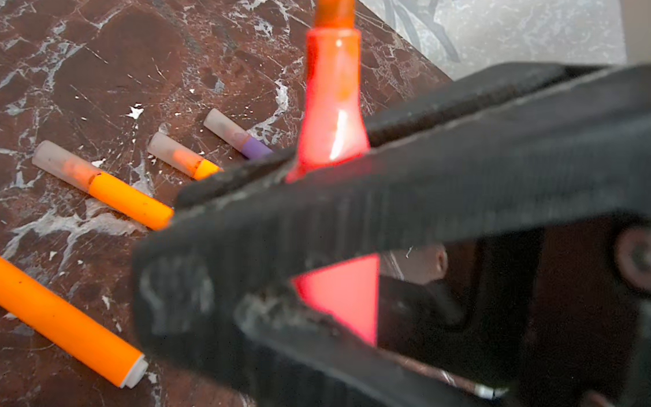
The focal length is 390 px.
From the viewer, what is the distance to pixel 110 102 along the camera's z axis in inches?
11.05

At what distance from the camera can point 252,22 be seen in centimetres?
40.9

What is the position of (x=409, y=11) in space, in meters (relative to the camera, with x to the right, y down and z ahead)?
(0.139, -0.297, 0.607)

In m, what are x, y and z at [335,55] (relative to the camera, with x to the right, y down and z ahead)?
(0.002, -0.022, 0.060)

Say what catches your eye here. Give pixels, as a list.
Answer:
- purple pen [253,148]

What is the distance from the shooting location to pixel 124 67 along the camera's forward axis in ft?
0.989

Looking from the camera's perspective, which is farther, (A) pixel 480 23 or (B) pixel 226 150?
(A) pixel 480 23

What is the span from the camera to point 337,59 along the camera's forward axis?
0.198 feet

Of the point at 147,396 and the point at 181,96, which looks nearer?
the point at 147,396

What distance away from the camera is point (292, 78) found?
1.279 feet

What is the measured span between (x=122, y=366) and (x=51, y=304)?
0.144 feet

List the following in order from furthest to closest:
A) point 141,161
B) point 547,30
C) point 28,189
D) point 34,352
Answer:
point 547,30 → point 141,161 → point 28,189 → point 34,352

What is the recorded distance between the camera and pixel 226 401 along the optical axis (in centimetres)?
22.2

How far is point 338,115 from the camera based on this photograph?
0.060 m

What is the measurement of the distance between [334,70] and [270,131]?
28.4 centimetres

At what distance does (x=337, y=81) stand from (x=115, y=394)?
204 mm

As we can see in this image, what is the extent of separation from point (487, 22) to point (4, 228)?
0.607 metres

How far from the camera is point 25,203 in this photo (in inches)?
8.83
